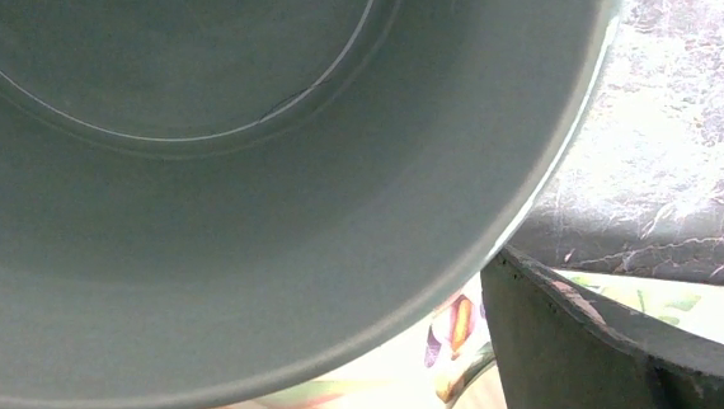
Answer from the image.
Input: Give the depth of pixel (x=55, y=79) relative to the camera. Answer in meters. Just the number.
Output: 0.119
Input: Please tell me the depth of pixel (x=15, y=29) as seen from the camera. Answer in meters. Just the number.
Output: 0.111
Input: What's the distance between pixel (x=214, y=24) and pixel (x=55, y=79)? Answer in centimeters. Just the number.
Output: 3.8
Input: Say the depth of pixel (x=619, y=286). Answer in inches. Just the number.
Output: 8.1
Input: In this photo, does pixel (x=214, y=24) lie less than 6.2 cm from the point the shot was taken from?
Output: No.
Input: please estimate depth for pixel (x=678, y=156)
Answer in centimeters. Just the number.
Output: 17.9
